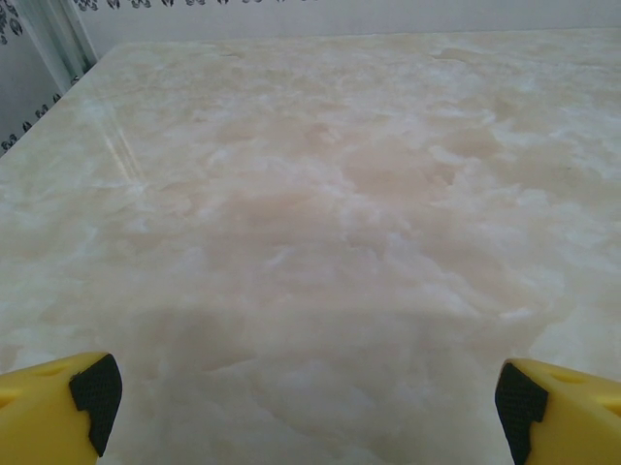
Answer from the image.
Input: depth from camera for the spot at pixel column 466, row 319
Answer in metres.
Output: ~0.174 m
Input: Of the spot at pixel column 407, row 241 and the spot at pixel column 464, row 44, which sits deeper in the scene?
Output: the spot at pixel column 464, row 44
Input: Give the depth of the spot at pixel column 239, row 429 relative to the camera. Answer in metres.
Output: ~0.148 m
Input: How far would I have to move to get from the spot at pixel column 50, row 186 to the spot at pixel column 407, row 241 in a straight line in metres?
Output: ~0.240 m
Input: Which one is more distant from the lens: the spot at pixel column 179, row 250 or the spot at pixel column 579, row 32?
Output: the spot at pixel column 579, row 32
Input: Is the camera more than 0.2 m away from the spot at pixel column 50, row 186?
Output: yes
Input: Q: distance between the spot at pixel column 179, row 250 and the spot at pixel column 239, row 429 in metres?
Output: ~0.104 m
